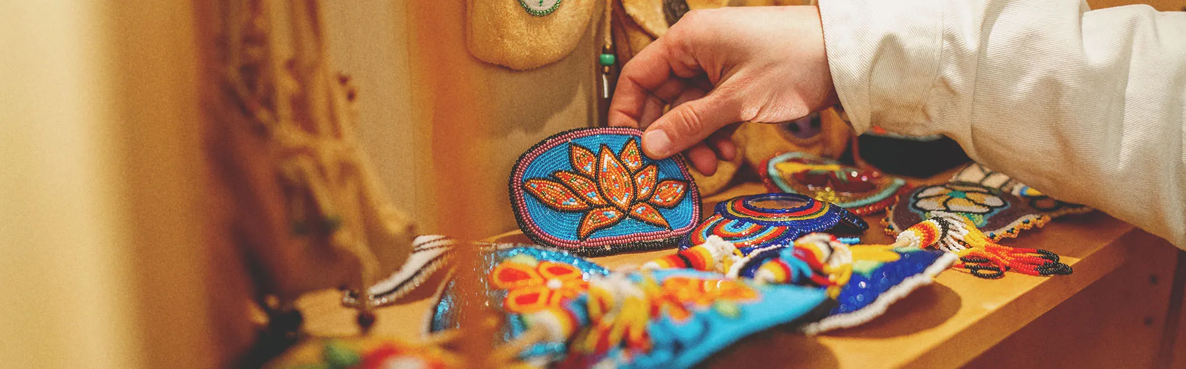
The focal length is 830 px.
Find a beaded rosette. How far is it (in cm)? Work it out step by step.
Pixel: (770, 221)
Endpoints: (680, 242), (867, 223)
Apparent size = √((867 - 680)² + (242 - 223)²) = 188 px
True size ≈ 11.0 cm
Distance from the camera = focal length · true size / apparent size = 830 · 11.0 / 188 = 48.6 cm
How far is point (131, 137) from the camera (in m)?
0.225
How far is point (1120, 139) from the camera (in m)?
0.452
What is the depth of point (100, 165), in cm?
22.4
